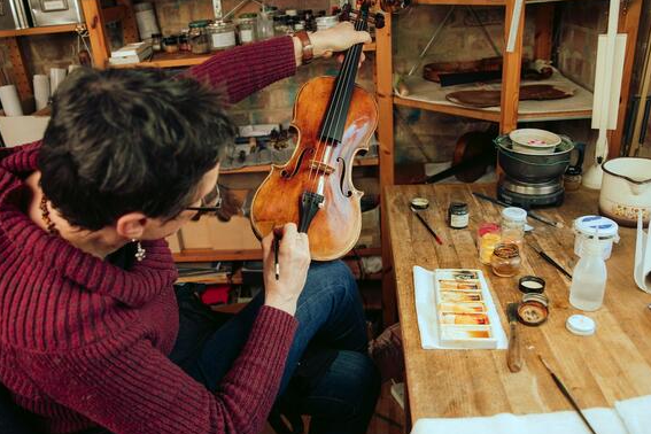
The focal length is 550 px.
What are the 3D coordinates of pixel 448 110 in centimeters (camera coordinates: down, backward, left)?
(-36, -187, -41)

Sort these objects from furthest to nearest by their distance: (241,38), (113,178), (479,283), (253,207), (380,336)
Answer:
(241,38), (380,336), (253,207), (479,283), (113,178)

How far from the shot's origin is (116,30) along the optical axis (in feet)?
7.81

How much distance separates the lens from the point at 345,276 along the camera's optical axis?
4.73ft

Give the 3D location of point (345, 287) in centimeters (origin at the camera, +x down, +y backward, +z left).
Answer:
(18, -142, -5)

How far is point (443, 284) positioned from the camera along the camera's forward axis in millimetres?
1210

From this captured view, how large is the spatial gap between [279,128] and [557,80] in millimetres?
1132

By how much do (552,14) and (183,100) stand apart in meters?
1.90

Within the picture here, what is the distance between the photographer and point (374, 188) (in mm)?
2662

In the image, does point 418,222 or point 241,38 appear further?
point 241,38

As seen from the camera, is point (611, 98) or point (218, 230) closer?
point (611, 98)

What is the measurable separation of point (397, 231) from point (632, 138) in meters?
0.71

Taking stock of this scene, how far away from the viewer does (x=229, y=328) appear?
130cm

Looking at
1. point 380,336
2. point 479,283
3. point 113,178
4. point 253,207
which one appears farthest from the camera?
point 380,336

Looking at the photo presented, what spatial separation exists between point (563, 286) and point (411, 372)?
0.44m

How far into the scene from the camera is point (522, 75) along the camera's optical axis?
2094 mm

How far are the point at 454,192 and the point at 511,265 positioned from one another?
0.48 meters

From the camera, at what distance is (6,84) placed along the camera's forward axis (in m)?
2.48

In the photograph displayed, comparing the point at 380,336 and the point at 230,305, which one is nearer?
the point at 380,336

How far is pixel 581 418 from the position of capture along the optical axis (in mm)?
874

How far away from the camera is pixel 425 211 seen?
1571mm

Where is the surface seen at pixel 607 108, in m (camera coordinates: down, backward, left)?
(-0.30, -1.56, -0.78)

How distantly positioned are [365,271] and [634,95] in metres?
1.24
